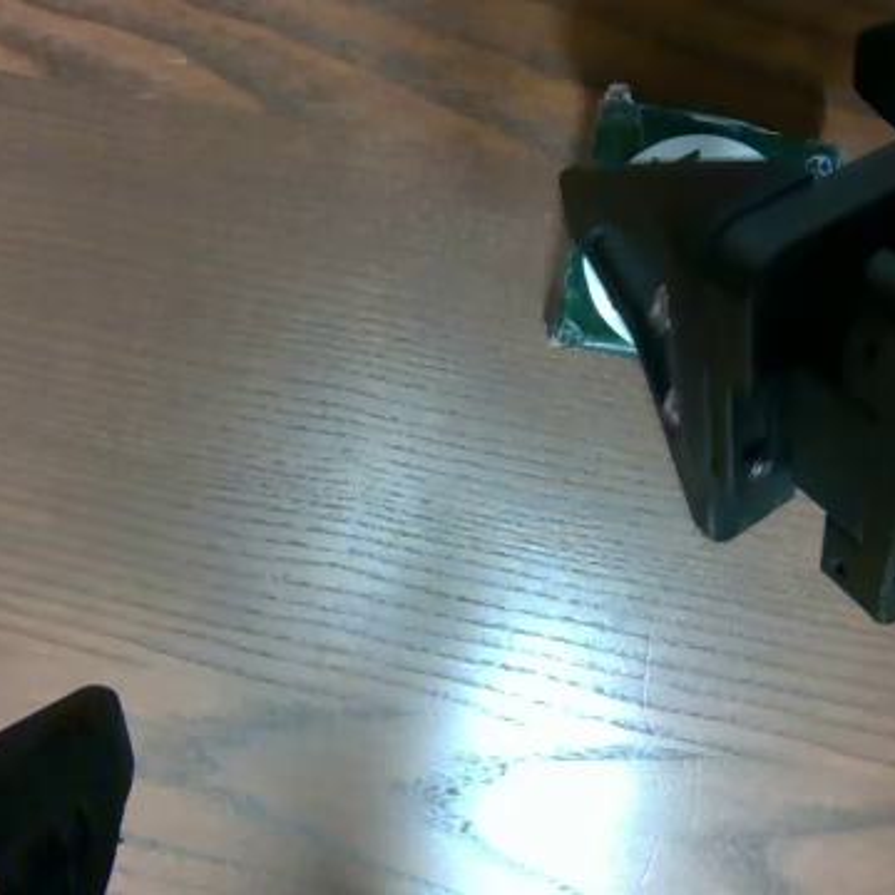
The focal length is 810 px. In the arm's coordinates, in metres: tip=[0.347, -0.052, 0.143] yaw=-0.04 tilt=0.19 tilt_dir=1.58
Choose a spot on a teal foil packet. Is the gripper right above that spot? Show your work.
Teal foil packet: pixel (645, 135)
Where the gripper would land: (516, 430)
Offset right in the picture ≈ 0.030 m
Offset up in the picture ≈ 0.080 m
Picture right, in the arm's axes = (cos(yaw), sin(yaw)) = (cos(-0.04), sin(-0.04)) = (0.999, -0.040)
Picture up, in the arm's axes = (-sin(yaw), cos(yaw)) = (0.040, 0.999)
Move = offset right × picture right + offset up × picture up = 0.030 × (0.999, -0.040) + 0.080 × (0.040, 0.999) = (0.033, 0.079) m
Goal = tip + move = (0.347, -0.052) + (0.033, 0.079) = (0.380, 0.027) m
Length of the move = √(0.033² + 0.079²) = 0.086 m
Lined up (within 0.02 m)? 0.086 ≥ 0.02, so no
